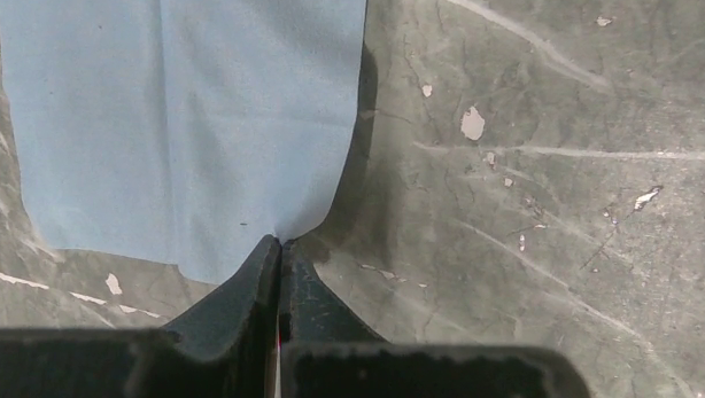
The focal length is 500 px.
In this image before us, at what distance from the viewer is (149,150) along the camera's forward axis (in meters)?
0.163

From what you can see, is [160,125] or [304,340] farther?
[160,125]

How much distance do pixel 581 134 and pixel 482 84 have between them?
28mm

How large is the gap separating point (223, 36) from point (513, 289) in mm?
113

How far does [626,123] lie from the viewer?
12.9 cm

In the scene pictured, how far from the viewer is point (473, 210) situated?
0.144 metres

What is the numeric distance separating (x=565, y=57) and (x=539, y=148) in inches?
0.92

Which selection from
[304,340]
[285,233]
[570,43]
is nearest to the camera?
[304,340]

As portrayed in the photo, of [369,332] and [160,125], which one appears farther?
[160,125]

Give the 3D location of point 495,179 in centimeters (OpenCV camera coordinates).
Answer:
(3.9, -0.5, 14.0)

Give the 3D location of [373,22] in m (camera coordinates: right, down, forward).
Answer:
(0.006, -0.048, 0.135)

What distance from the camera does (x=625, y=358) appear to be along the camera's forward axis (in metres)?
0.147

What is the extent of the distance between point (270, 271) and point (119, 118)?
9.0 cm

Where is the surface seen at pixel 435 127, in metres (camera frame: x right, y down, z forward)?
(0.023, -0.020, 0.140)

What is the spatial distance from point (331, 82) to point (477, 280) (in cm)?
7.2

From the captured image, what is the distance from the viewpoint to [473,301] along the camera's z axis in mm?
152

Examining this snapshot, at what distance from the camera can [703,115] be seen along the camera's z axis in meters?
0.125

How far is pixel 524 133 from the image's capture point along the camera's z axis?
0.135m

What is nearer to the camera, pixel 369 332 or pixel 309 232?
pixel 369 332

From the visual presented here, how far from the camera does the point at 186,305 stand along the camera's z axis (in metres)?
0.177

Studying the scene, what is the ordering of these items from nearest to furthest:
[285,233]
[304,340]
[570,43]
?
1. [304,340]
2. [570,43]
3. [285,233]

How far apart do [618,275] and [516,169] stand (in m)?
0.040

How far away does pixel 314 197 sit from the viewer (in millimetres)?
150
